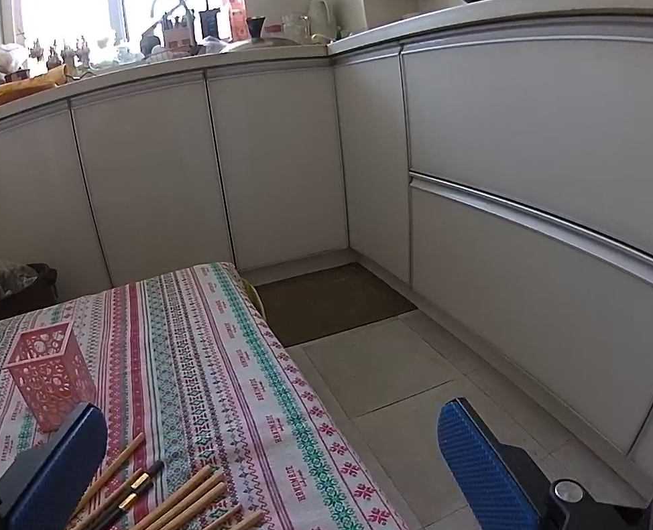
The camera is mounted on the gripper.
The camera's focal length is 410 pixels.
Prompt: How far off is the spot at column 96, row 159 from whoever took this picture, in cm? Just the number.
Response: 102.0

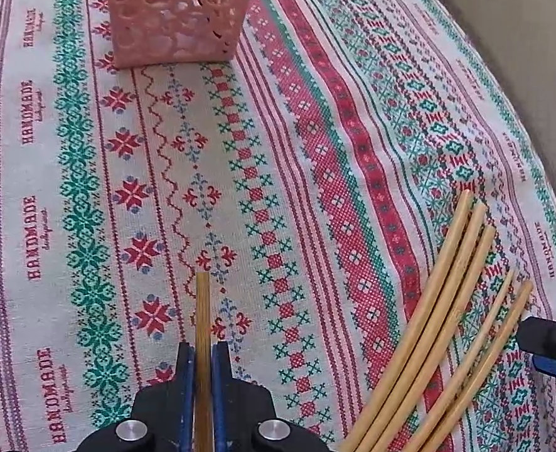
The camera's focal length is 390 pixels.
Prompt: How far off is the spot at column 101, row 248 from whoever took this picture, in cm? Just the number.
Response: 15.4

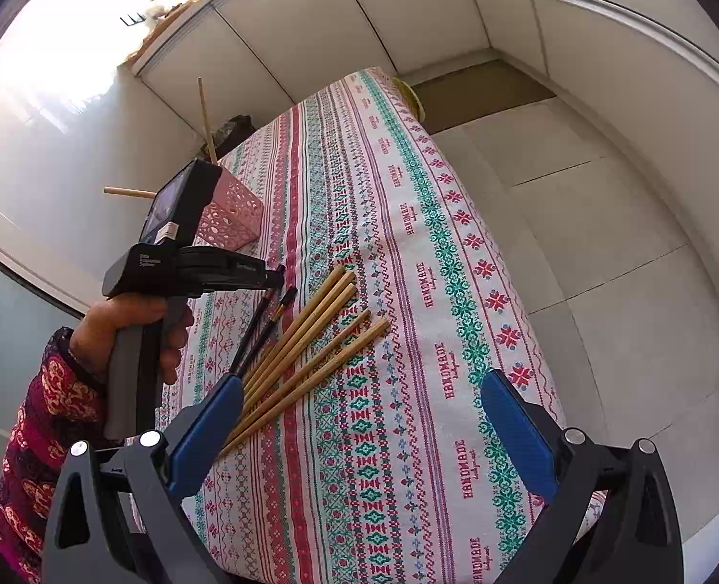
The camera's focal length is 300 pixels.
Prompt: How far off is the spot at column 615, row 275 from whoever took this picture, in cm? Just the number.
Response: 40.1

